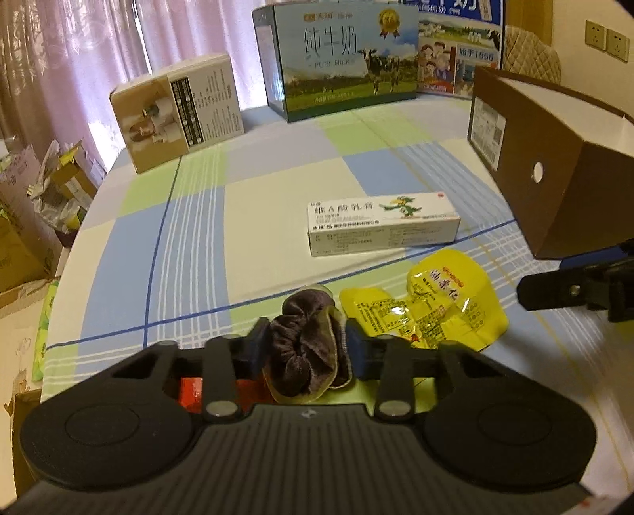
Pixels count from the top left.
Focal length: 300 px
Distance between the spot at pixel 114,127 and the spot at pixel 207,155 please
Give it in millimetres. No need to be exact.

1130 mm

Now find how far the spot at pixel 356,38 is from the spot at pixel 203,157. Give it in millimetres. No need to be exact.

310 mm

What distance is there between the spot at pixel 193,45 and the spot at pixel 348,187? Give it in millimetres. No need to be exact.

1228 mm

